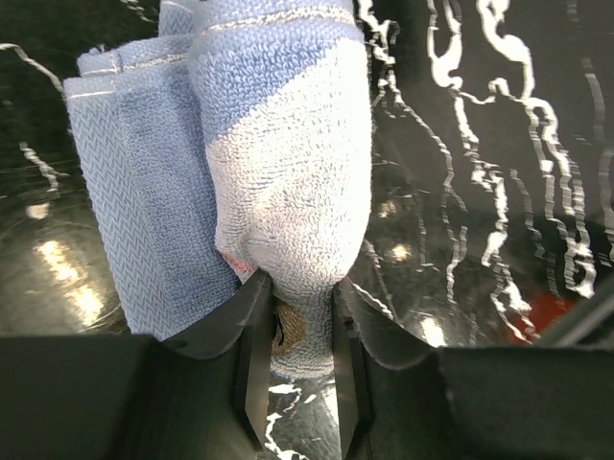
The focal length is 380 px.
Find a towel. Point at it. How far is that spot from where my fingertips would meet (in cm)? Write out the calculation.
Where the fingertips would meet: pixel (303, 282), depth: about 14.9 cm
Towel: pixel (252, 86), depth: about 9.9 cm
Forward = object depth - fingertip depth = 9.9 - 14.9 = -5.0 cm
Right of the fingertips: about -1.3 cm
Down from the fingertips: about -5.8 cm
Total distance = sqrt(forward^2 + right^2 + down^2) = sqrt((-5.0)^2 + (-1.3)^2 + (-5.8)^2) = 7.8 cm
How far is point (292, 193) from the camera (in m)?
0.11
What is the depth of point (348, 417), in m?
0.08
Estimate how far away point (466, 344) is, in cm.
21.8
